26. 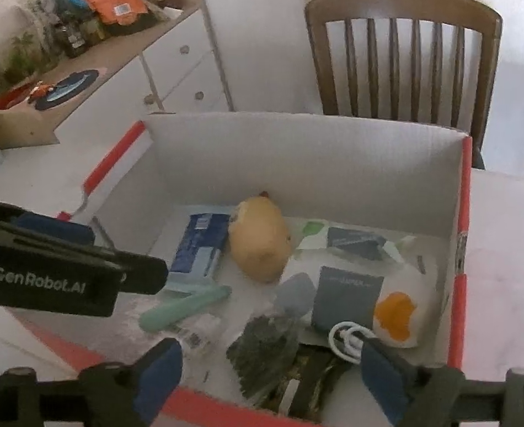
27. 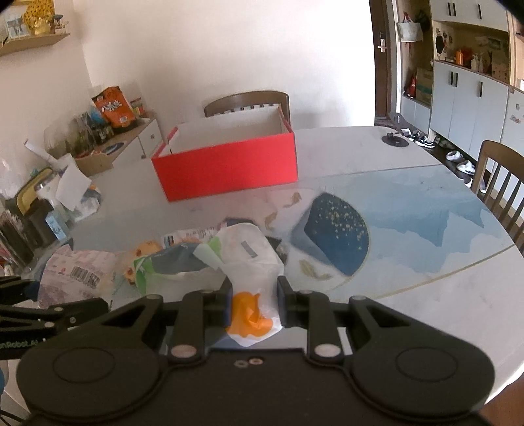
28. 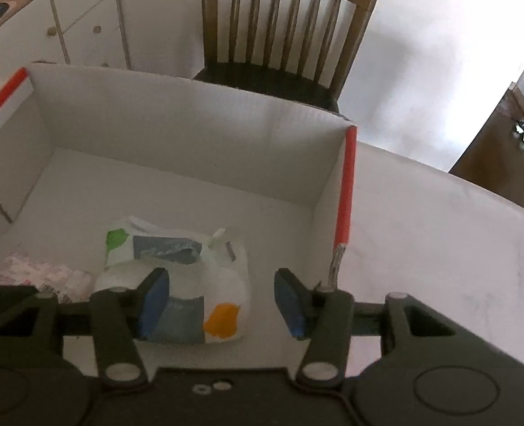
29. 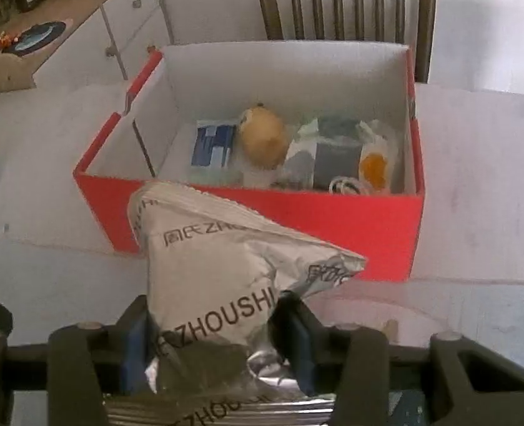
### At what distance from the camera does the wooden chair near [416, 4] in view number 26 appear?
31.4 inches

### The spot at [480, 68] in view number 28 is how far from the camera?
32.1 inches

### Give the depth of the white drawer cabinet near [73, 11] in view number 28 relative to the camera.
24.5 inches

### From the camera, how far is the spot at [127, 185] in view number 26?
13.8 inches

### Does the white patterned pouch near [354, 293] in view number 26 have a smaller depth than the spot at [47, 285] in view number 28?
nope

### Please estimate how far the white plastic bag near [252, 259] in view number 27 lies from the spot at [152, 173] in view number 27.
23.7 inches

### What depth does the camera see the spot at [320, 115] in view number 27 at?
50.8 inches

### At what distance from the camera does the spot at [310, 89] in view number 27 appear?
46.6 inches

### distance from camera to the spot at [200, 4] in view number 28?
32.8 inches

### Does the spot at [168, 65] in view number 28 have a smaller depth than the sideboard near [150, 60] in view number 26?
nope

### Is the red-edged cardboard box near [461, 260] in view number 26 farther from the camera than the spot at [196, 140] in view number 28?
nope

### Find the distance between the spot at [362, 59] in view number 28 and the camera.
35.9 inches

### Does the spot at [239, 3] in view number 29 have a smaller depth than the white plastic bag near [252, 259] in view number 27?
nope

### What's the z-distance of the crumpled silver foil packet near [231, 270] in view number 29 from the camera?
5.1 inches

